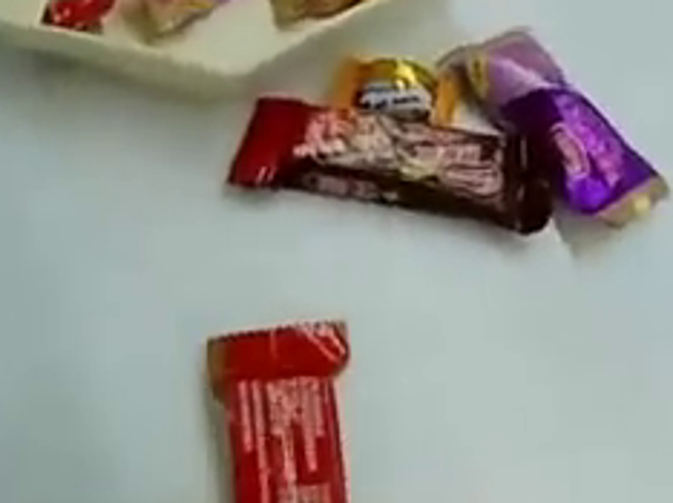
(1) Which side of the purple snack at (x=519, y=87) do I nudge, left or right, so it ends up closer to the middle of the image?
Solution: right
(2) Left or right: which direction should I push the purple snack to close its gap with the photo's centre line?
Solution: left
